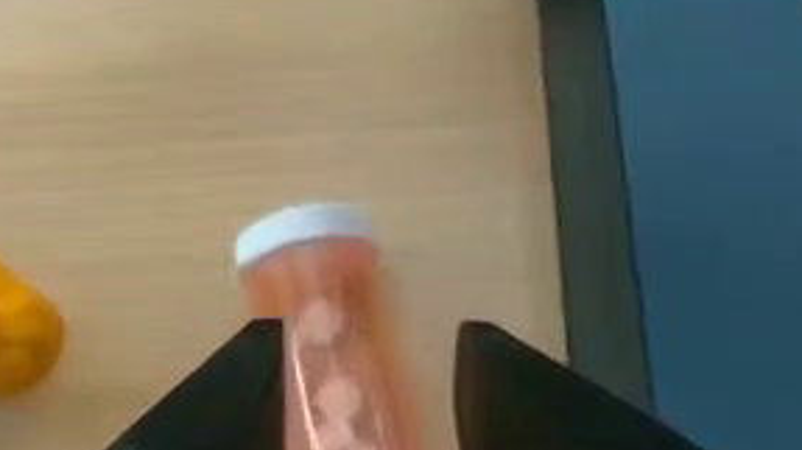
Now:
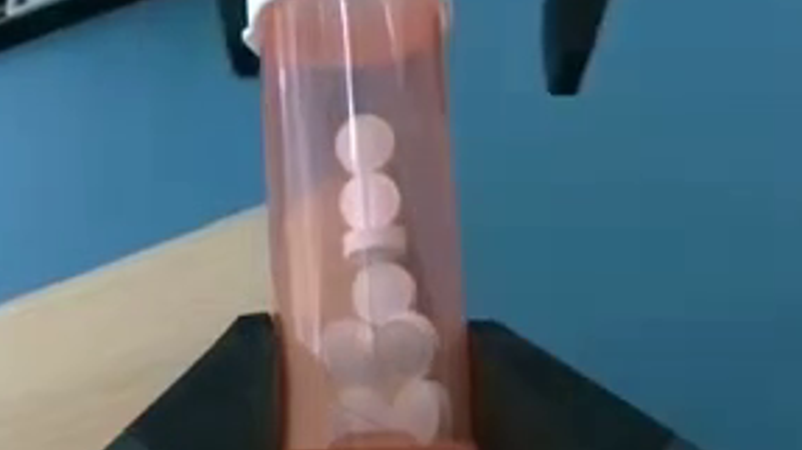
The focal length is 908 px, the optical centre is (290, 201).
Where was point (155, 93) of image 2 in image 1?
out of view
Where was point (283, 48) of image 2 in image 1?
moved
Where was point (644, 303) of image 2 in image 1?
[786, 133]
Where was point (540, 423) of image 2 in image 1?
on the gripper
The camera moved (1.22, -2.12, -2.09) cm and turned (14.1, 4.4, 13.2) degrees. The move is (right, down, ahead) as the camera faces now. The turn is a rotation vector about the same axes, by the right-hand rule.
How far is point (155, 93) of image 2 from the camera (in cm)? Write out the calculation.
Match in image 1: out of view, so can't triangulate
Estimated depth ≈ 53.2 cm
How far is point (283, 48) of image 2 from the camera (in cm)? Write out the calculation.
Match in image 1: it moved, so can't triangulate
Estimated depth ≈ 10.9 cm
